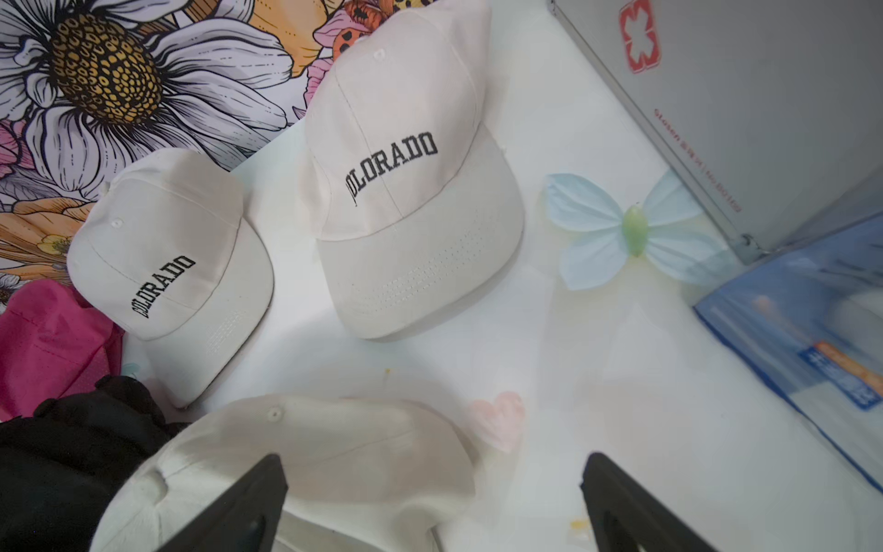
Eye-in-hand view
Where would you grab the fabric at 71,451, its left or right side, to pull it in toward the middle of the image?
right
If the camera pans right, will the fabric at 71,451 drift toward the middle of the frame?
no
